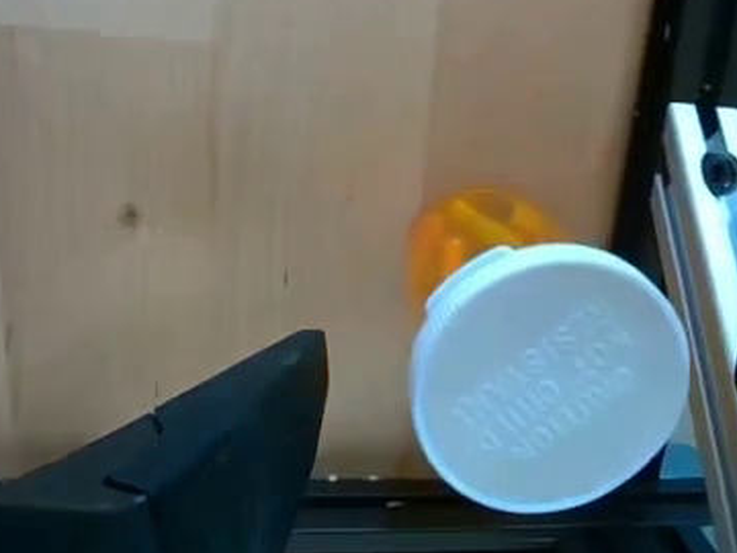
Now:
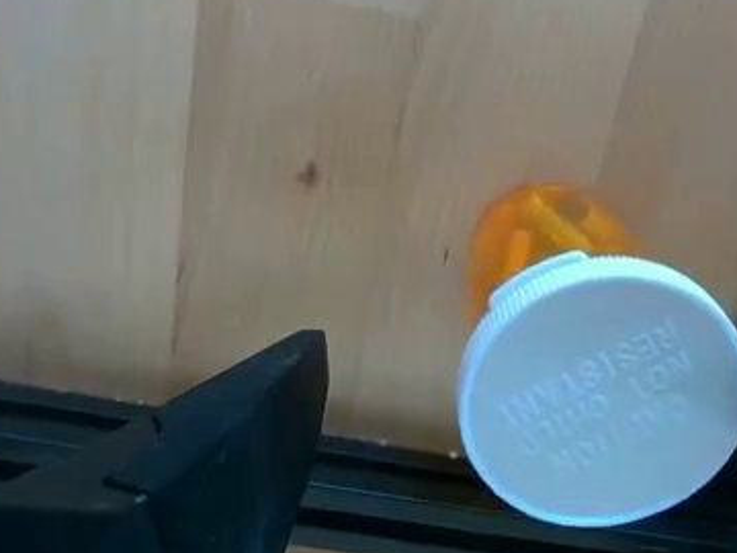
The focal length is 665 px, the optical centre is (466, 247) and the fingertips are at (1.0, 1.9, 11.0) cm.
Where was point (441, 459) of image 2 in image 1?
[335, 485]
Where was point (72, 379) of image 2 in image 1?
out of view
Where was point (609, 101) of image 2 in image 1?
[420, 103]
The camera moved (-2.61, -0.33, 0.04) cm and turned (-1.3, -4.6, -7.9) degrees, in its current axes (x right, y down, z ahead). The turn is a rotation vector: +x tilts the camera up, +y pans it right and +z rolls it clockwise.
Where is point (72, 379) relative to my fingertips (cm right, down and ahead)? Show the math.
Match in image 1: out of view, so can't triangulate
Estimated depth ≈ 17.3 cm
Right of the camera ≈ -10.4 cm
Down from the camera ≈ 3.5 cm
From the fingertips = (right, down, depth) - fingertips = (-10.4, 3.5, 17.3) - (1.0, 1.9, 11.0) = (-11.4, 1.6, 6.3) cm
Is that point where the fingertips would close? no
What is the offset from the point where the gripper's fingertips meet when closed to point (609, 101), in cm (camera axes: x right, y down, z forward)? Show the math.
Match in image 1: (420, 103)
Lens distortion: small
Corrected for the turn = (420, 103) rotated by (1.3, 4.6, 7.9) degrees = (495, 86)
Parallax in x = 495 - 609 = -114 px
Pixels from centre = 495 - 466 = 29 px
Depth = (focal length * move right - pixels from centre * move ahead) / parallax = (665 * (-2.61) - 29 * 0.04) / (-114) = (-1735.65 - 1.16) / (-114) = -1736.81 / (-114) = 15.2 cm
Right of the camera = (x - centre x) * depth / focal length = (609 - 466) * 15.2 / 665 = 3.3 cm
Down from the camera = (y - centre y) * depth / focal length = (101 - 247) * 15.2 / 665 = -3.3 cm
From the fingertips = (right, down, depth) - fingertips = (3.3, -3.3, 15.2) - (1.0, 1.9, 11.0) = (2.3, -5.2, 4.2) cm
Is that point where the fingertips would close? no
